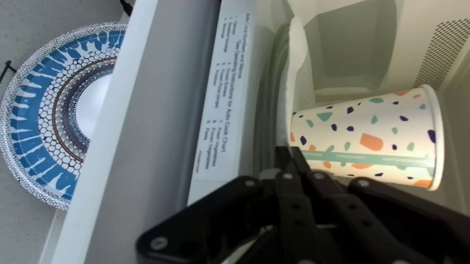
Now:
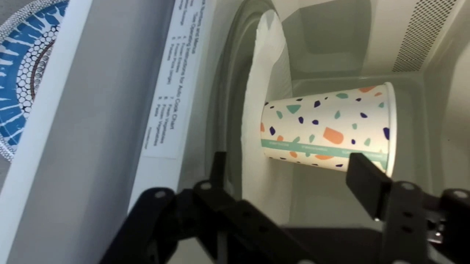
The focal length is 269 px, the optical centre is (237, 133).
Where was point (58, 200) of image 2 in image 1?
[120, 227]
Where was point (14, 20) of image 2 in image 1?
[38, 55]
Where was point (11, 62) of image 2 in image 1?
[34, 94]
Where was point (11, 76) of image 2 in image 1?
[34, 108]
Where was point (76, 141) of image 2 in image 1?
[136, 166]
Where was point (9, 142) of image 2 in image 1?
[30, 173]
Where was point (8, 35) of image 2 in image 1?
[33, 69]
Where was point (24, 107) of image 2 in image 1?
[45, 138]
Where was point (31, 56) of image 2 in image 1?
[54, 88]
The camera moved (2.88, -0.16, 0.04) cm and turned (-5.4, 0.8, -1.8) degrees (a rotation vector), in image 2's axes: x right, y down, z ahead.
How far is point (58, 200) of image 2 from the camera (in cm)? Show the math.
Same point in image 1: (120, 227)
Lens distortion: small
Corrected for the turn = (120, 227) rotated by (5.4, -0.8, 1.8) degrees = (116, 196)
Disparity in x = 116 − 58 = 58 px
Pixels from centre = 116 − 237 = -121 px
Depth = (focal length × move right − pixels from centre × move ahead) ÷ disparity = (269 × 2.88 − (-121) × 0.04) ÷ 58 = (774.72 − (-4.84)) ÷ 58 = 779.56 ÷ 58 = 13.4 cm
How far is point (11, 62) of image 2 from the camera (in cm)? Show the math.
Same point in image 1: (34, 94)
Lens distortion: small
Corrected for the turn = (34, 94) rotated by (5.4, -0.8, 1.8) degrees = (26, 60)
Disparity in x = 26 − 11 = 15 px
Pixels from centre = 26 − 237 = -211 px
Depth = (focal length × move right − pixels from centre × move ahead) ÷ disparity = (269 × 2.88 − (-211) × 0.04) ÷ 15 = (774.72 − (-8.44)) ÷ 15 = 783.16 ÷ 15 = 52.2 cm
